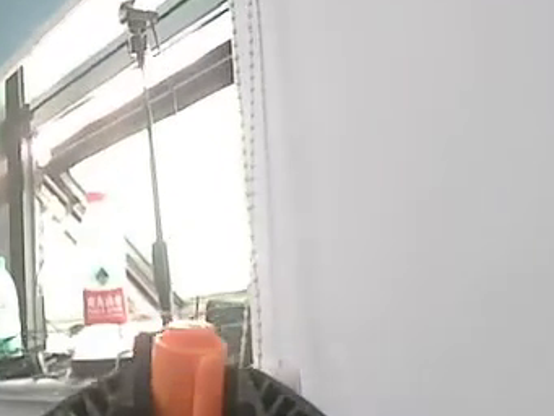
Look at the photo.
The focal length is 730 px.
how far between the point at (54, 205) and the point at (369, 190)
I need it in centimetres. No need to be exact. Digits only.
107

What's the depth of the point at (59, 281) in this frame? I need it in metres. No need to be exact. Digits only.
1.53

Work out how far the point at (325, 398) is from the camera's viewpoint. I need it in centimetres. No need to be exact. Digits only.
64

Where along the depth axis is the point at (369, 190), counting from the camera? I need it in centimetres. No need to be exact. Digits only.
63

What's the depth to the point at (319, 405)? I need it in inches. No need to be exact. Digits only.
25

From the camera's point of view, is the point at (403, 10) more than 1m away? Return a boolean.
false

